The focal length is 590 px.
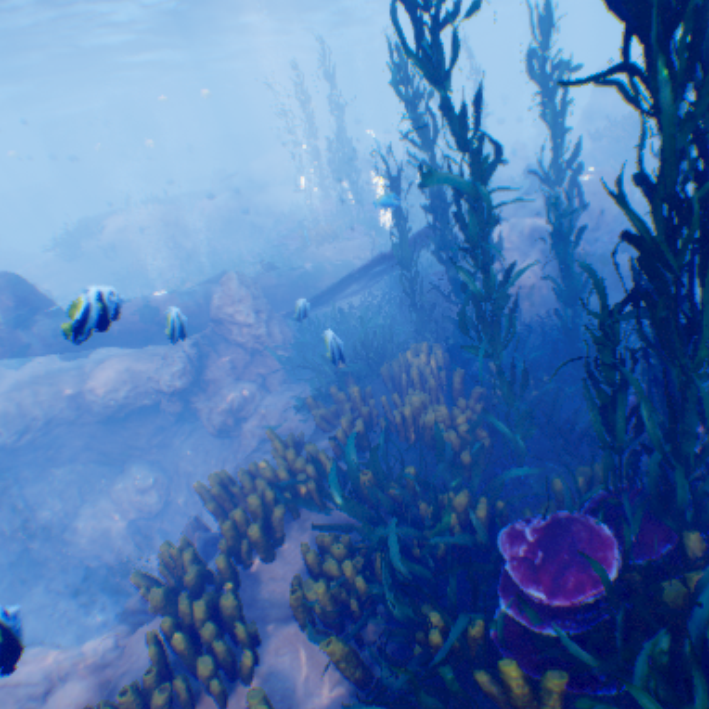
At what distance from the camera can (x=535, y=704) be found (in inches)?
167

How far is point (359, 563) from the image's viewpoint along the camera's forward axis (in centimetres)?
603

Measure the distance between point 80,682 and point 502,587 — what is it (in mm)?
4312

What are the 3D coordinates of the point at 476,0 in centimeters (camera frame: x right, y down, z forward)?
(119, -344, 556)

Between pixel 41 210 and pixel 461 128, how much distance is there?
53254 millimetres

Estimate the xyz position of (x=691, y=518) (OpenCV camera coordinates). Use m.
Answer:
(2.82, 1.36, 4.80)

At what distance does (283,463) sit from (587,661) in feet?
15.6

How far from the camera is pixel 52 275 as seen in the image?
1118 inches

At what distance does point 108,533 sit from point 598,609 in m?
13.8

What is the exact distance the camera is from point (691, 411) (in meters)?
4.34

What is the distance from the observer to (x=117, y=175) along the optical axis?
174ft

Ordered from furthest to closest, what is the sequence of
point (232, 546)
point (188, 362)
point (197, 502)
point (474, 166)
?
point (197, 502) → point (188, 362) → point (232, 546) → point (474, 166)

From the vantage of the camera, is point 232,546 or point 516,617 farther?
point 232,546

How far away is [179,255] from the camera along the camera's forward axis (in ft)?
97.3

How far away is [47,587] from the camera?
50.8ft

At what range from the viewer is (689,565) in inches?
178

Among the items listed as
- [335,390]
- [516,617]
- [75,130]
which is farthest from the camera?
[75,130]

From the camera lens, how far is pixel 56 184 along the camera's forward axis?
52.2m

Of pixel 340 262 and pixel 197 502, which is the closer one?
pixel 197 502

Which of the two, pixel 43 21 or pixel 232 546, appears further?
pixel 43 21

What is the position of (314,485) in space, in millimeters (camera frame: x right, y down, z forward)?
(-455, 1583, 7390)

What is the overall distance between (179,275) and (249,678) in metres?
22.8

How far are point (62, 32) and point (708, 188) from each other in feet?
121
